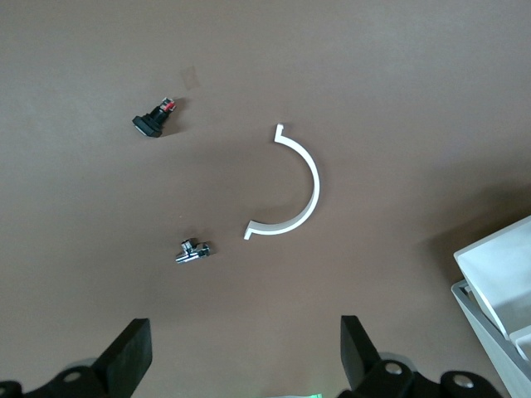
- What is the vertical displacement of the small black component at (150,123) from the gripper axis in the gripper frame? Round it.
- Shift 0.15 m up to line up.
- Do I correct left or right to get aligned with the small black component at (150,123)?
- Left, I think.
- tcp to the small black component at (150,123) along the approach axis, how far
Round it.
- About 0.31 m.
